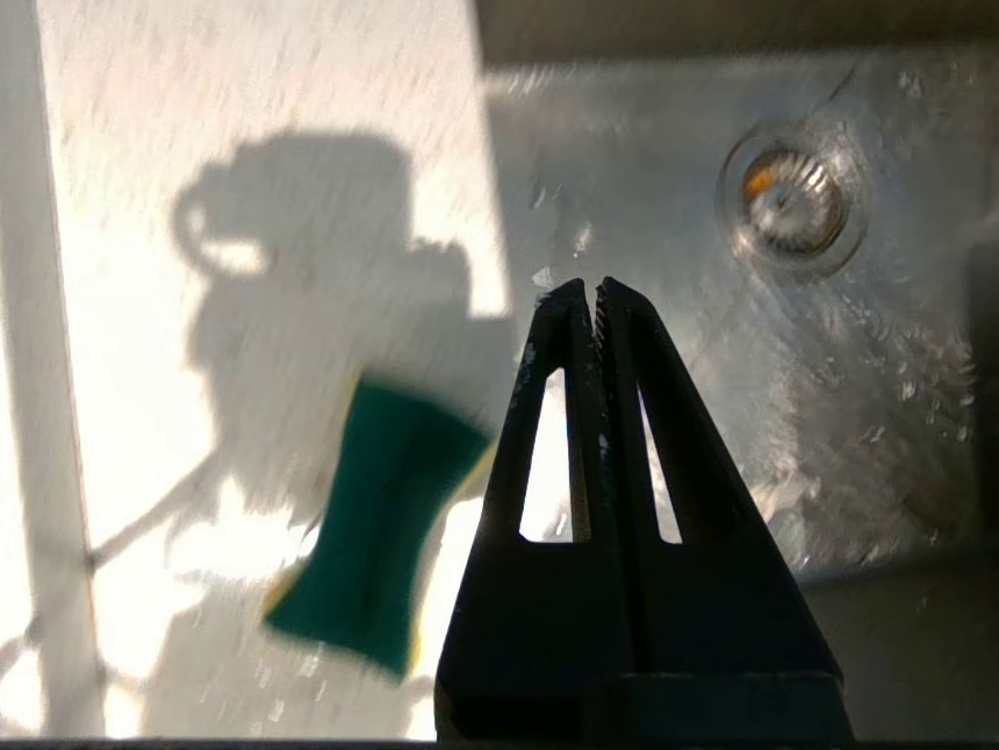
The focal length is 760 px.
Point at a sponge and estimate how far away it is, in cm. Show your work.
Position in the image: (410, 445)
Opposite edges: (334, 645), (428, 398)
Span in the image = sqrt((428 - 334)^2 + (645 - 398)^2) = 264 px
Physical span: about 9.2 cm
Distance from the camera = focal length * physical span / span in the image = 760 * 9.2 / 264 = 26.5 cm
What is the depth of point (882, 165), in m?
0.56
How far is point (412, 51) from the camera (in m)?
0.29
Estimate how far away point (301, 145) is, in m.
0.28
